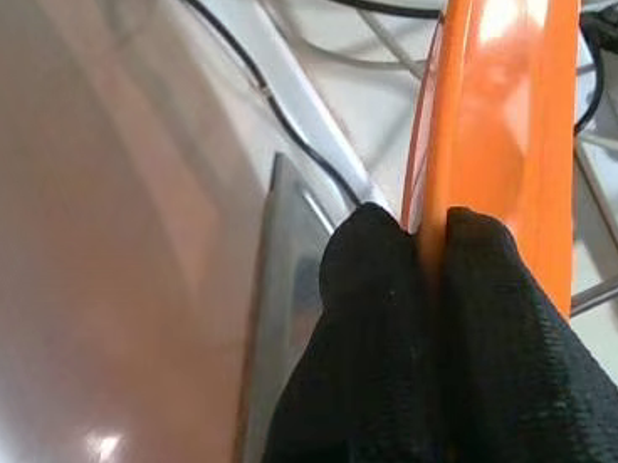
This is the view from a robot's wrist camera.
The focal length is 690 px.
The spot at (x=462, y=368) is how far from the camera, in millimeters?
68 mm
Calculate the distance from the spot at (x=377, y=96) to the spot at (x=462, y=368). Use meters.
0.513 m
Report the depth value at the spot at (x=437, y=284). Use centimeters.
8.4 cm
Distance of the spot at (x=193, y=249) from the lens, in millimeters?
276 mm
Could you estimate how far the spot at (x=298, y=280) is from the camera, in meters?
0.398 m
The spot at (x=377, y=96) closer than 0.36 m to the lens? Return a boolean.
false
